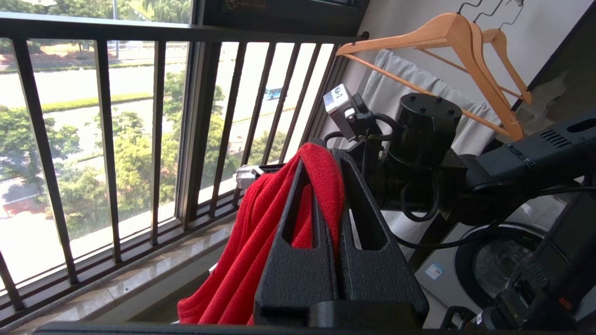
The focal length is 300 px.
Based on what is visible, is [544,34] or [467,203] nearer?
[467,203]

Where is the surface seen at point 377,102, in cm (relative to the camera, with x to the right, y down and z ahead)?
(21.0, -20.8, 87.7)

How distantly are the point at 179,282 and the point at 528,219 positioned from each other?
1.472 meters

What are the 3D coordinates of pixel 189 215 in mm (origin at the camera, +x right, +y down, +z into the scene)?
(-431, 152, 1136)

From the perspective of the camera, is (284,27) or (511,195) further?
(284,27)

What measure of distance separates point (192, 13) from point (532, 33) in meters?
1.070

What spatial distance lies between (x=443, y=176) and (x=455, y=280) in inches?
58.33

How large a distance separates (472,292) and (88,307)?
160.4 cm

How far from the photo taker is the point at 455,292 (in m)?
1.571

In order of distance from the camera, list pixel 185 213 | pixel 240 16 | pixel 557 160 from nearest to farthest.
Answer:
pixel 557 160 < pixel 240 16 < pixel 185 213

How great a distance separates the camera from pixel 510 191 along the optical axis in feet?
1.011

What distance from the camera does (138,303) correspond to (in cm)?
107.3

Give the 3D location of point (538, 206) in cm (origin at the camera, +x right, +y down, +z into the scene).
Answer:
(96.6, 13.2, 126.7)

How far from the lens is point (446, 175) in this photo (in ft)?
1.019

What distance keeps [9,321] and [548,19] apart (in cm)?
181.1

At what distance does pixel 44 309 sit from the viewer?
2.857 feet

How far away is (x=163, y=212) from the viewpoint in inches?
43.82

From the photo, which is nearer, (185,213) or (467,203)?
(467,203)

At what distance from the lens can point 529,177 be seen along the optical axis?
0.992 feet

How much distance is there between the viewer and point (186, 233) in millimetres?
1181

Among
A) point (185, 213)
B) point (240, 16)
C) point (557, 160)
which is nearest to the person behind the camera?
point (557, 160)

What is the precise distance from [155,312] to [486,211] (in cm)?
127.2

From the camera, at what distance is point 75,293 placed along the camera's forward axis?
36.34 inches
